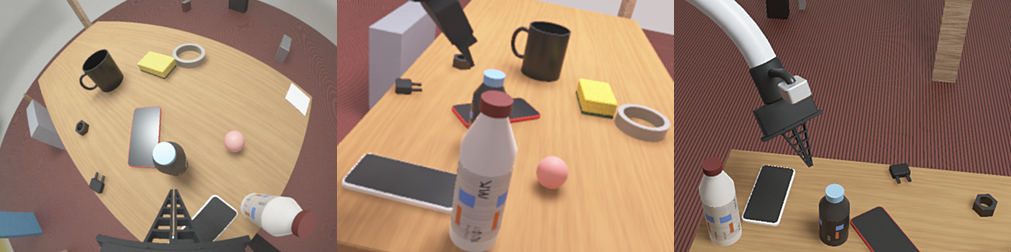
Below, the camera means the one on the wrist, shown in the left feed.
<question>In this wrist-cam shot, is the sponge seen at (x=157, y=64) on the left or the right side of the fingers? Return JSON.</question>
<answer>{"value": "left"}</answer>
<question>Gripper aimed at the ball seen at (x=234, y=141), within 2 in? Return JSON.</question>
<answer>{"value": false}</answer>
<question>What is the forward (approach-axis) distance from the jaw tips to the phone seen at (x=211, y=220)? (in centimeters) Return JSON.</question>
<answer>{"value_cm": 5.6}</answer>
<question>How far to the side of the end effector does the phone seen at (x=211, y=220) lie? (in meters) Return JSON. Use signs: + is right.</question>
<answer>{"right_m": 0.076}</answer>
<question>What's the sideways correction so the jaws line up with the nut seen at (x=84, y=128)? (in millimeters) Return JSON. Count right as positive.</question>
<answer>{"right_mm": -249}</answer>
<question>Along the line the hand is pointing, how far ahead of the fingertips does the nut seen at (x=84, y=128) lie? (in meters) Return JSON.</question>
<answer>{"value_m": 0.210}</answer>
